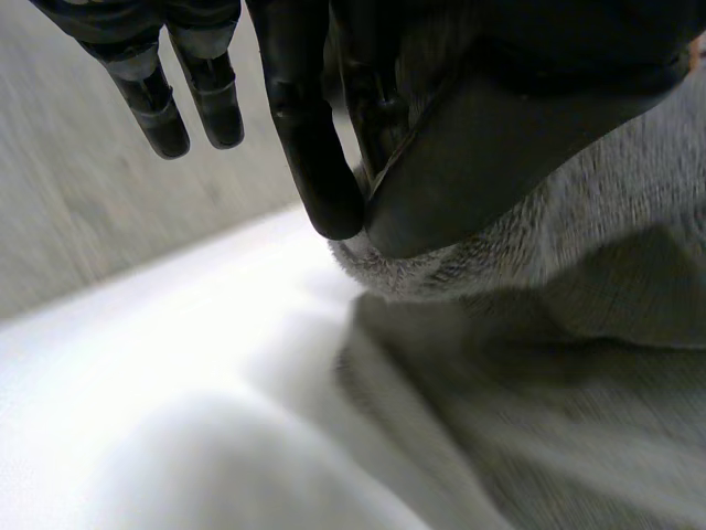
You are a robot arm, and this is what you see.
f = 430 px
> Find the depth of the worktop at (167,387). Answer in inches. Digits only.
12.7
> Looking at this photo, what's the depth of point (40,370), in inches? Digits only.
15.6
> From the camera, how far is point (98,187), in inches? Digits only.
23.3
